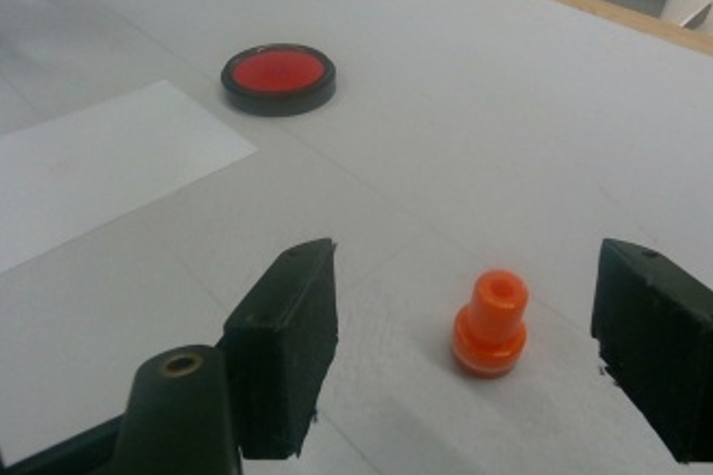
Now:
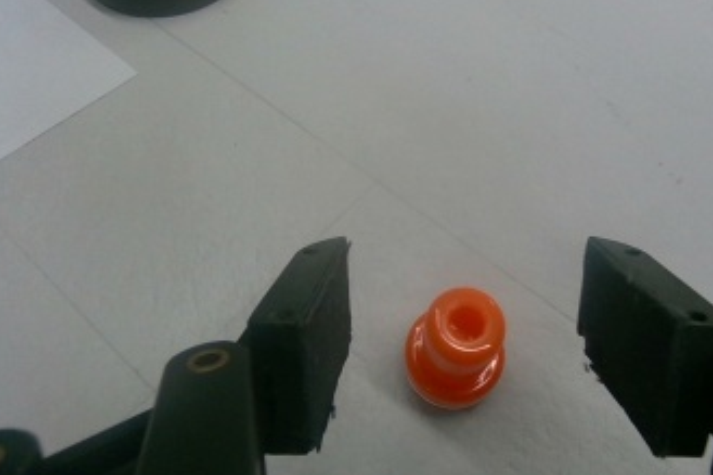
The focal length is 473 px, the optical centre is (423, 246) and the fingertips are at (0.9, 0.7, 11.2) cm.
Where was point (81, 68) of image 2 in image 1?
[217, 146]
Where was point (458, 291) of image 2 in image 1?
[494, 270]
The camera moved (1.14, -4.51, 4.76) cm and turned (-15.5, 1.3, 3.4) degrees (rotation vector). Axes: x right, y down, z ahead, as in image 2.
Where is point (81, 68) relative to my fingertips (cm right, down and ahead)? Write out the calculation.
In image 1: (217, 146)
Lens distortion: small
Corrected for the turn = (217, 146) rotated by (15.5, -1.3, -3.4) degrees = (173, 13)
Shift in x = 173 - 81 = 92 px
Pixels from centre = 173 - 423 = -250 px
Depth = (focal length * move right - pixels from centre * move ahead) / shift = (473 * 1.14 - (-250) * 4.76) / 92 = (539.22 - (-1190)) / 92 = 1729.22 / 92 = 18.8 cm
Right of the camera ≈ -13.8 cm
Down from the camera ≈ -7.2 cm
Offset = (right, down, depth) - fingertips = (-13.8, -7.2, 18.8) - (0.9, 0.7, 11.2) = (-14.7, -7.9, 7.6) cm
Between the fingers? no
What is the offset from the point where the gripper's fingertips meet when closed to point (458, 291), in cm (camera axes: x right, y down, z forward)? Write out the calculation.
In image 1: (494, 270)
Lens distortion: small
Corrected for the turn = (494, 270) rotated by (15.5, -1.3, -3.4) degrees = (482, 136)
Shift in y = 136 - 291 = -155 px
Pixels from centre = 136 - 246 = -110 px
Depth = (focal length * move down - pixels from centre * move ahead) / shift = (473 * (-4.51) - (-110) * 4.76) / (-155) = (-2133.23 - (-523.6)) / (-155) = -1609.63 / (-155) = 10.4 cm
Right of the camera = (x - centre x) * depth / focal length = (458 - 423) * 10.4 / 473 = 0.8 cm
Down from the camera = (y - centre y) * depth / focal length = (291 - 246) * 10.4 / 473 = 1.0 cm
Offset = (right, down, depth) - fingertips = (0.8, 1.0, 10.4) - (0.9, 0.7, 11.2) = (-0.1, 0.3, -0.8) cm
Between the fingers? yes
